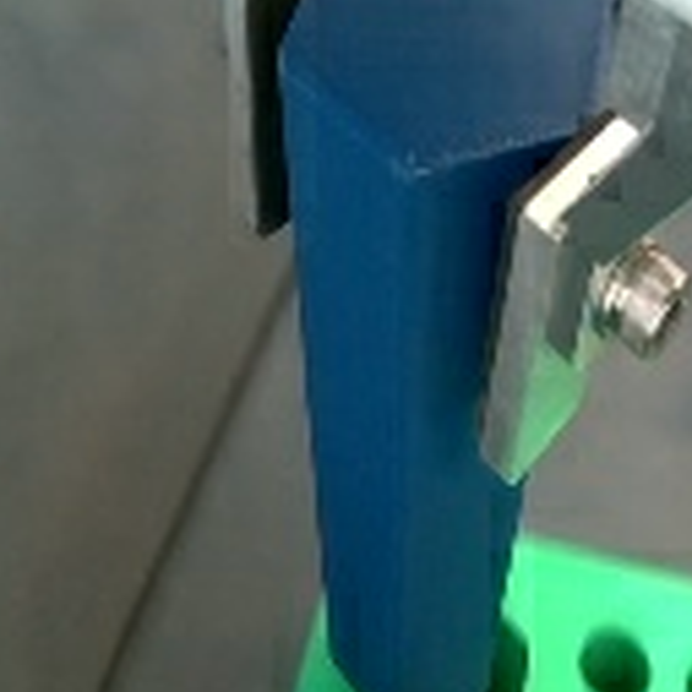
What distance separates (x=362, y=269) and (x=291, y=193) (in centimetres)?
1.9

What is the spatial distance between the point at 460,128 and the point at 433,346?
27 millimetres

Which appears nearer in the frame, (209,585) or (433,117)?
(433,117)

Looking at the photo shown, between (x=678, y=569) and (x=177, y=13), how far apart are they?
293 millimetres

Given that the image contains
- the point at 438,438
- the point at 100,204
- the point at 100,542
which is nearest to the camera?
the point at 438,438

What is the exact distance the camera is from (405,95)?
0.419ft

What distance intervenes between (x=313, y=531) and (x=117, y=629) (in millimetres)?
84

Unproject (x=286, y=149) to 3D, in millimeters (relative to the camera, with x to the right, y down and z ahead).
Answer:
(-11, -26, 156)

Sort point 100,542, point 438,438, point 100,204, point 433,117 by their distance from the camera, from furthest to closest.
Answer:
point 100,204 > point 100,542 > point 438,438 > point 433,117

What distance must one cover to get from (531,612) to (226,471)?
154mm

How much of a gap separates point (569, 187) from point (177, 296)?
0.945ft

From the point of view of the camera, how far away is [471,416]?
15.2 centimetres

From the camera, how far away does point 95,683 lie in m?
0.311

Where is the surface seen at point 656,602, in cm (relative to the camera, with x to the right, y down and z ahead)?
(10.0, 6.2, 26.9)

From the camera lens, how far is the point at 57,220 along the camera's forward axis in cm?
34.8

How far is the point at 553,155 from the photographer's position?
0.407 ft

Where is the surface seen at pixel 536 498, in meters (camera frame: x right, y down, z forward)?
(0.080, 0.048, 0.355)

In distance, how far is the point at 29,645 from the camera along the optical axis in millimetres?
297

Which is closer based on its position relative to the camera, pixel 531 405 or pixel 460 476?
pixel 531 405

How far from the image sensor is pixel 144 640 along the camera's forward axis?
328 millimetres

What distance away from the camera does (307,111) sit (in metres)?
0.133

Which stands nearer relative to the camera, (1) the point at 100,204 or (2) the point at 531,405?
(2) the point at 531,405

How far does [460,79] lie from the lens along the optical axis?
13.0cm
